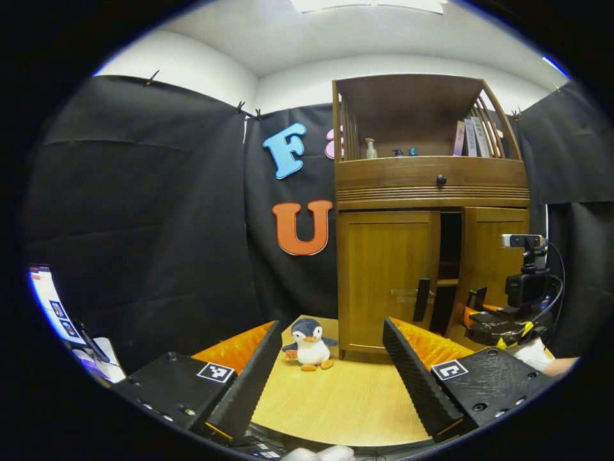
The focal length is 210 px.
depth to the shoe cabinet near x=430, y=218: 416 mm
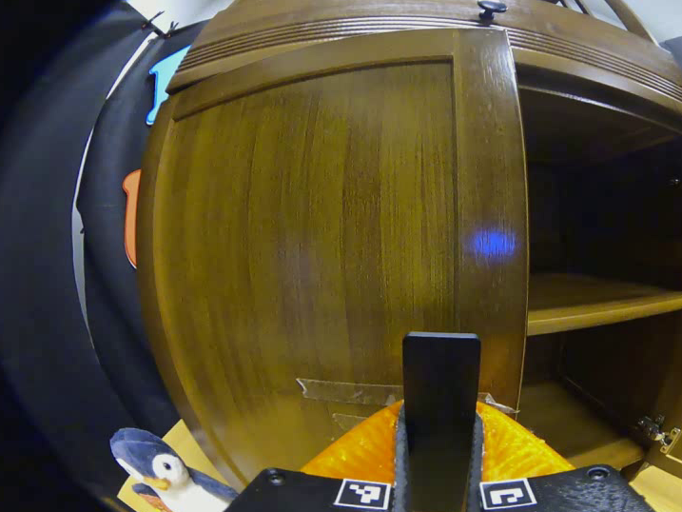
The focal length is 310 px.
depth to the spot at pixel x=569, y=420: 317 mm
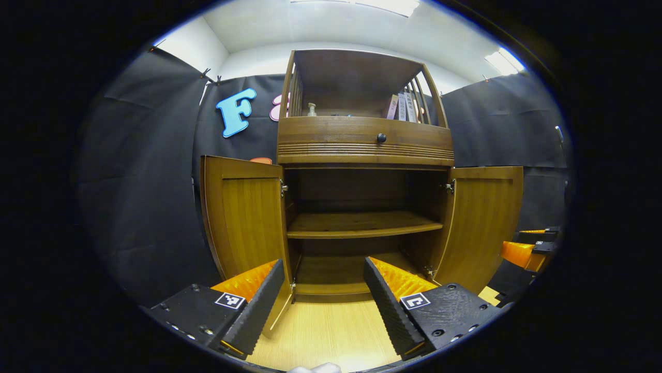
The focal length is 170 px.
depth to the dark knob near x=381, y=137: 394 mm
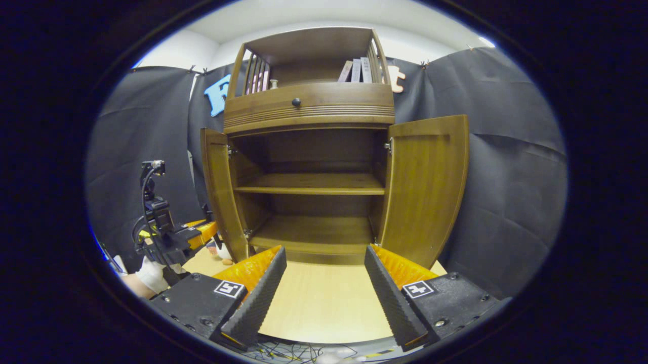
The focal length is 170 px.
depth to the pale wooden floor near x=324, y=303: 401 mm
